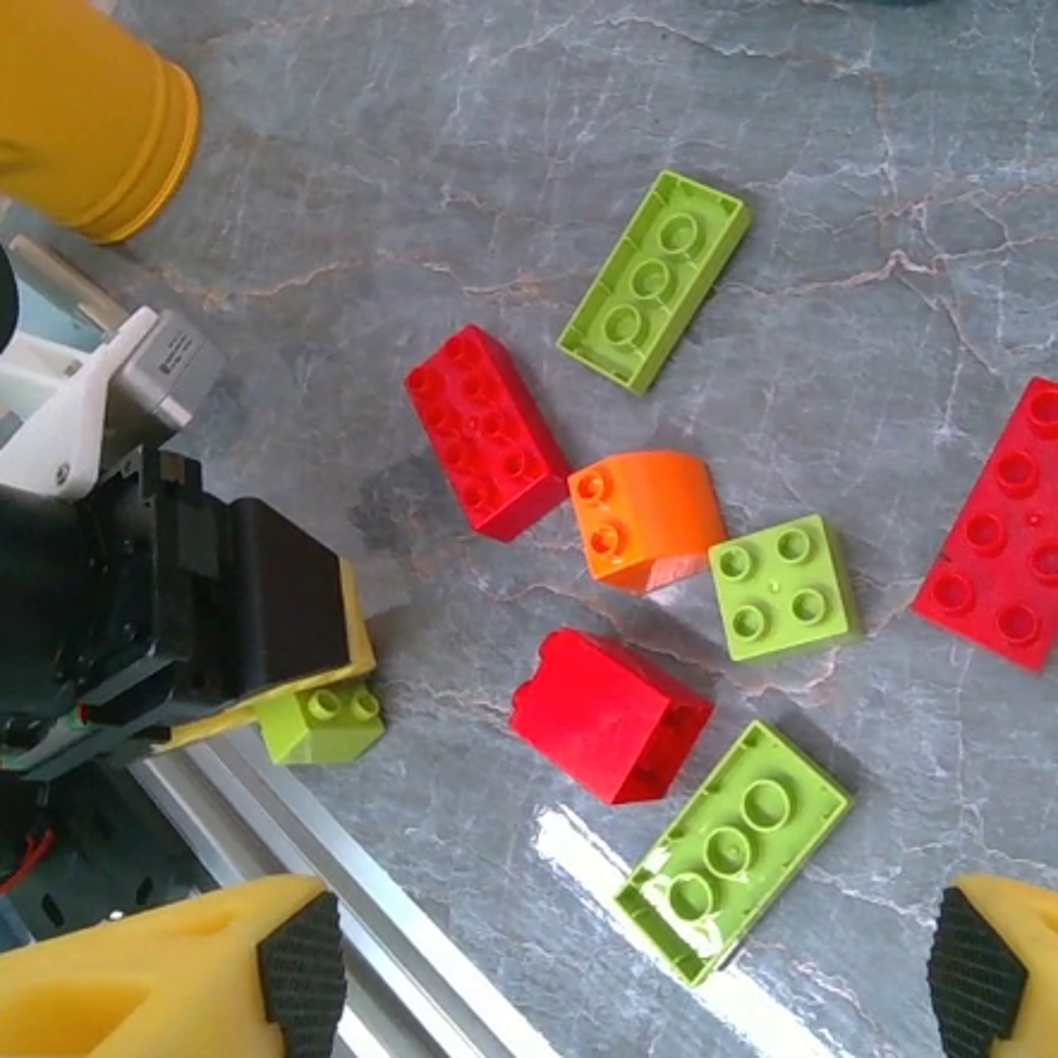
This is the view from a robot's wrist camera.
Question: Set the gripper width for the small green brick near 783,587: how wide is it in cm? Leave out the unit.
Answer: 3.3

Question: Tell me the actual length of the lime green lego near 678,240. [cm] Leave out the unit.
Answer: 6.4

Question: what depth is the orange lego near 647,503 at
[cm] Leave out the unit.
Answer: 25.3

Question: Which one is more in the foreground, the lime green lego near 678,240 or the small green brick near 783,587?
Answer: small green brick

